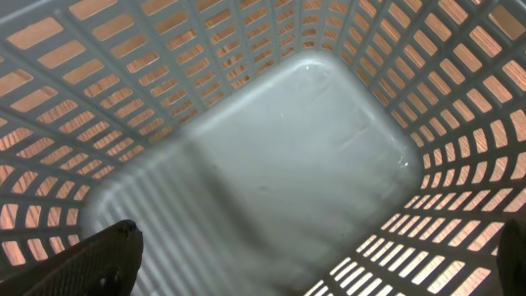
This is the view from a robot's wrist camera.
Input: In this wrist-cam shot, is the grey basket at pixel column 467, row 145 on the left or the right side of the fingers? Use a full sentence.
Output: To bring the tool in line with the grey basket at pixel column 467, row 145, nudge it right.
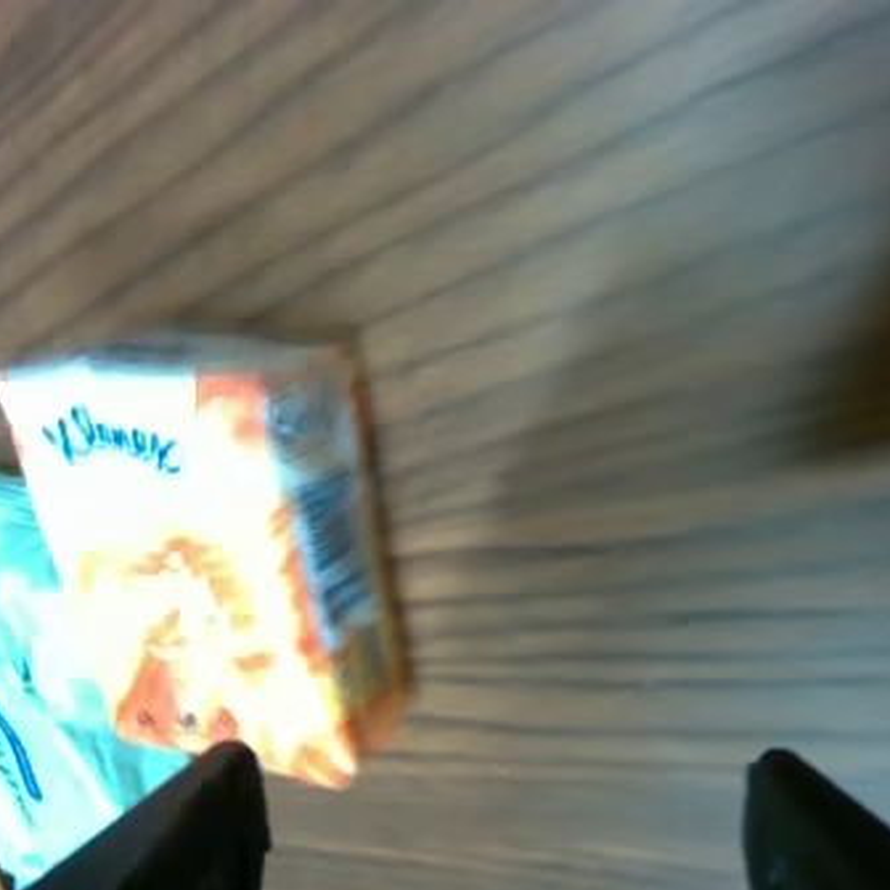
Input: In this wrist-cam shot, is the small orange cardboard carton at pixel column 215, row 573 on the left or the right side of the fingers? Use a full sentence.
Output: To bring the tool in line with the small orange cardboard carton at pixel column 215, row 573, nudge it left.
